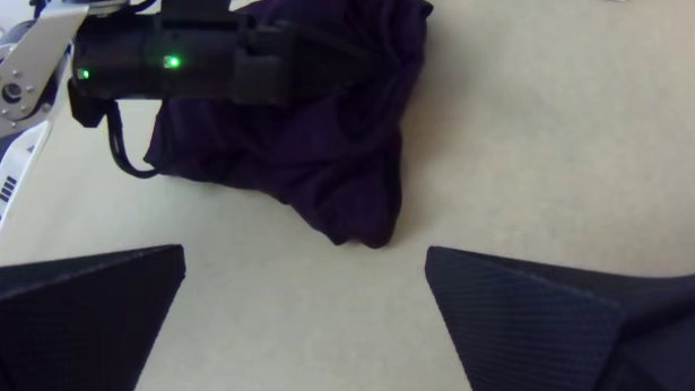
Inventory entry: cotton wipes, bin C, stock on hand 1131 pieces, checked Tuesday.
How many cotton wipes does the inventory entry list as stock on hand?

The entry lists 1131 pieces in stock.

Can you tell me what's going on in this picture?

A black robot arm with green lights reaches over a crumpled dark purple cloth on a pale surface, with two dark gripper fingers in the foreground.

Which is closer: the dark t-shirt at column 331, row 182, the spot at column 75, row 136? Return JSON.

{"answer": "dark t-shirt at column 331, row 182"}

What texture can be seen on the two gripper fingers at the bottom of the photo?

They have a ribbed texture of fine parallel lines.

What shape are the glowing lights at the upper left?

Roughly round dots

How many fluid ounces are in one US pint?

There are 16 US fluid ounces in one US pint.

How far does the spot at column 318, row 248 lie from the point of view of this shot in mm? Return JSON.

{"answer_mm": 258}

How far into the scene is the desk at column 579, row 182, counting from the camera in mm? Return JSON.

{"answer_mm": 200}

